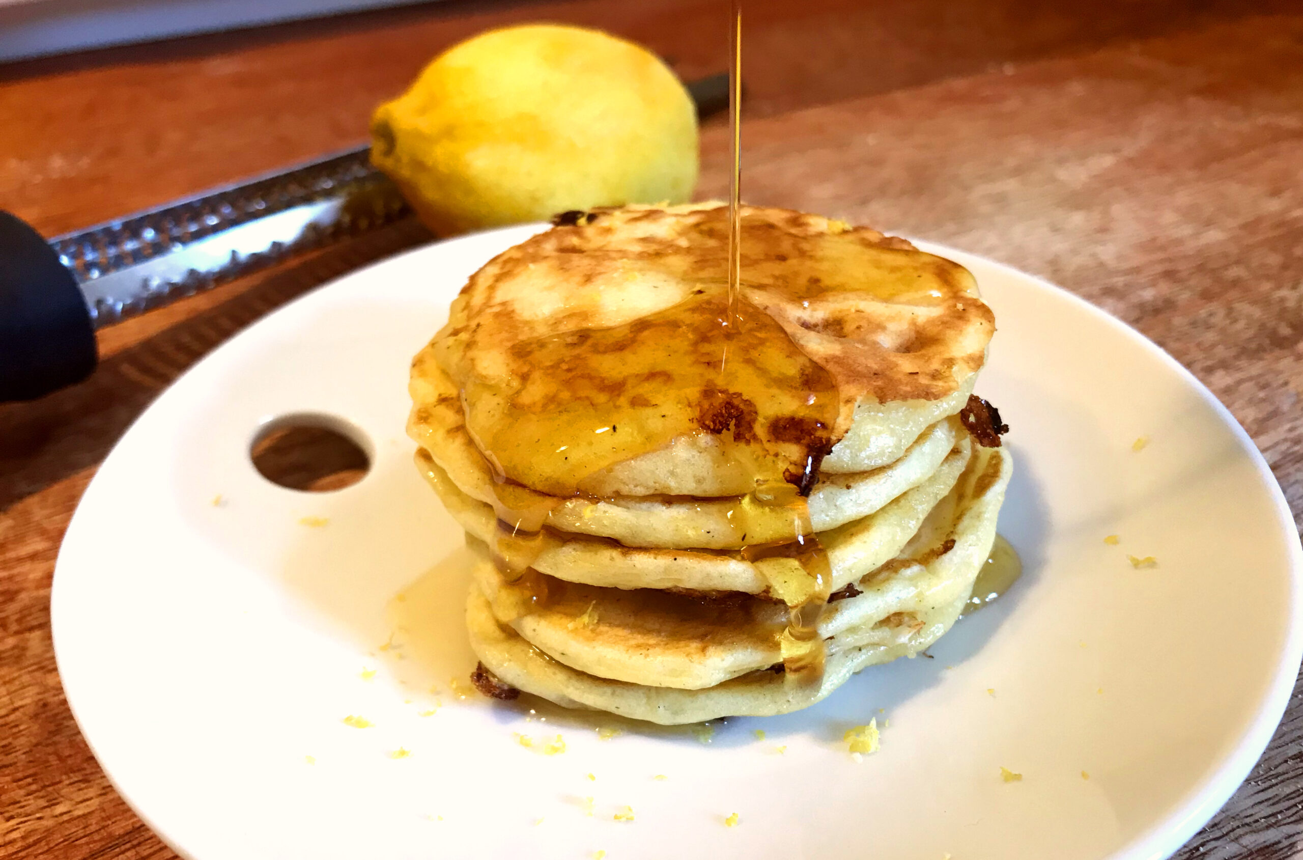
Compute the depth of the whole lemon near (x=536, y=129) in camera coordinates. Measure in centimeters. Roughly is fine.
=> 30
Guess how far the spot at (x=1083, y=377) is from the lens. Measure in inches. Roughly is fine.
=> 10
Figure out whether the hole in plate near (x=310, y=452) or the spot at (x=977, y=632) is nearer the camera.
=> spot at (x=977, y=632)
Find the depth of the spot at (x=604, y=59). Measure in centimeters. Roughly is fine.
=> 32
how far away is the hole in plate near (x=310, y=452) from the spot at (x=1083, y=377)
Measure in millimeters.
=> 164
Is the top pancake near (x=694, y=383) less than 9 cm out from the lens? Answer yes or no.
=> No
